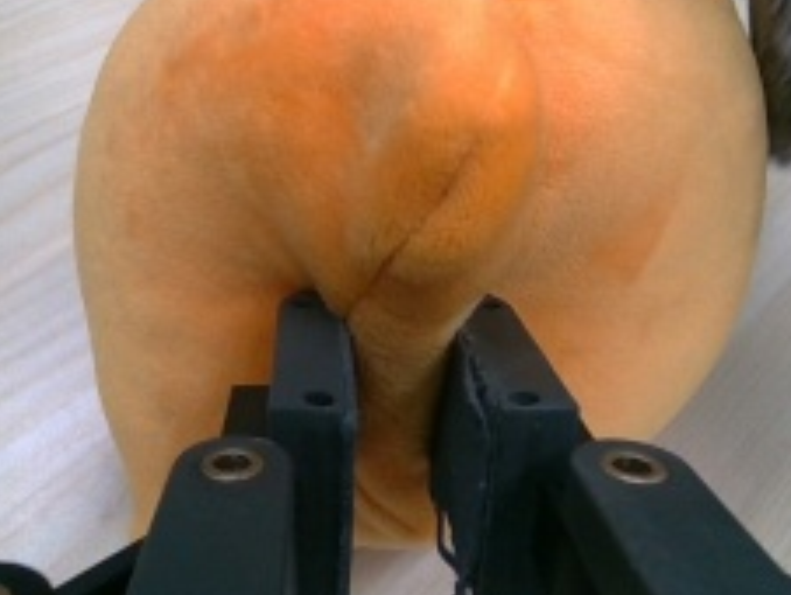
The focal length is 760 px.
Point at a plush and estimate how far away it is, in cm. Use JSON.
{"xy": [425, 110], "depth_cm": 8.0}
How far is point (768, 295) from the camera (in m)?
0.24
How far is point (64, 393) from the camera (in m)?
0.18
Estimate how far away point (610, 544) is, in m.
0.06
